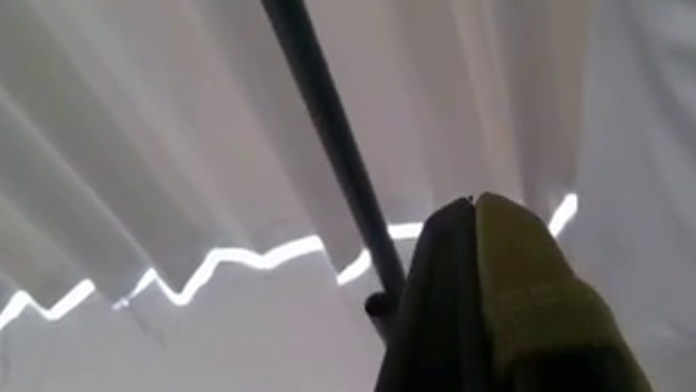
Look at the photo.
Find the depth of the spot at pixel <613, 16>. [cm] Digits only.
54.6
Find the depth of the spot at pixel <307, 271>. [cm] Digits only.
160.1
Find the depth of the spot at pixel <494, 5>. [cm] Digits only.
111.3
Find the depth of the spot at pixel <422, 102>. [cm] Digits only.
129.5
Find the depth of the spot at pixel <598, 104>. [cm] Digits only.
60.9
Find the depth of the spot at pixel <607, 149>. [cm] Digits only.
63.3
